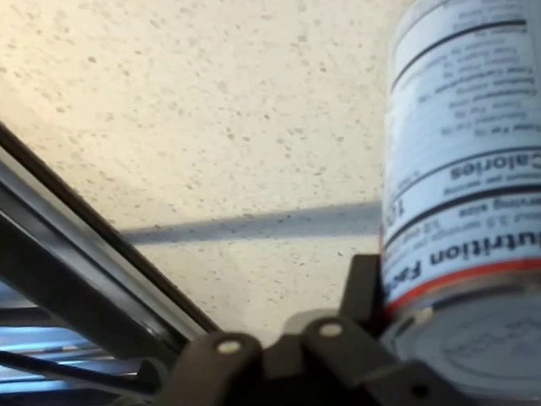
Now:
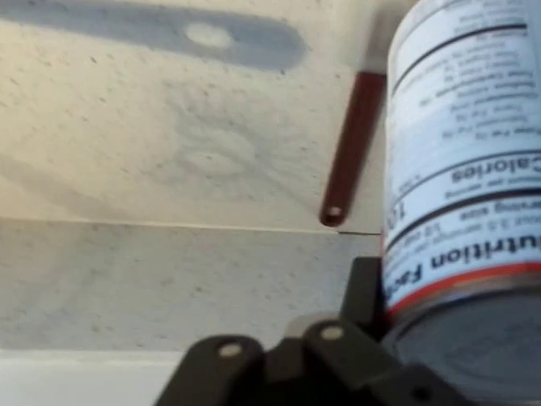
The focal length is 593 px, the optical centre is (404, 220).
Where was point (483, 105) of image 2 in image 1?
moved
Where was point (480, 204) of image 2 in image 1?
moved
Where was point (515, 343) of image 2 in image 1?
moved
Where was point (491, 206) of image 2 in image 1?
moved
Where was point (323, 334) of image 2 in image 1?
on the gripper
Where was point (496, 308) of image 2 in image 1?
moved
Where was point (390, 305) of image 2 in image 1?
moved
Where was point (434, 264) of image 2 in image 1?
moved
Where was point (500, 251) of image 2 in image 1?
moved
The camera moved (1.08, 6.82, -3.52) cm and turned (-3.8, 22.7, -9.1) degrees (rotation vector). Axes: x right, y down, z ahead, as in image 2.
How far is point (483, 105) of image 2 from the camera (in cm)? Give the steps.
Match in image 1: it moved, so can't triangulate
Estimated depth ~ 14.4 cm
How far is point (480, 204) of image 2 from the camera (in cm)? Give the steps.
Match in image 1: it moved, so can't triangulate
Estimated depth ~ 13.0 cm
